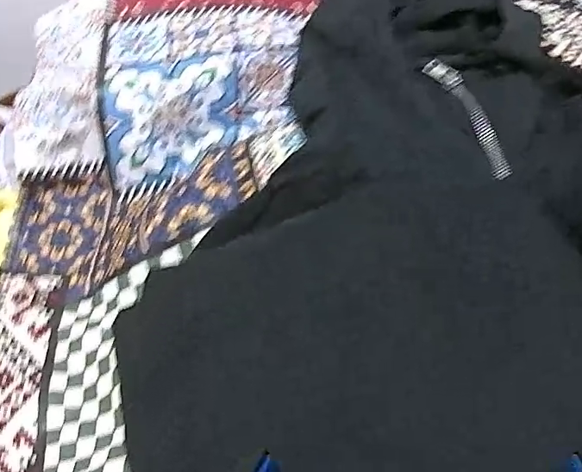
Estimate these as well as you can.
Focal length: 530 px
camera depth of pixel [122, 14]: 0.522 m
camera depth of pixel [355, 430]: 0.217 m
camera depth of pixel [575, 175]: 0.269 m
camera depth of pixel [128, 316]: 0.319 m
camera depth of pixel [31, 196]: 0.466 m
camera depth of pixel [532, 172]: 0.297 m
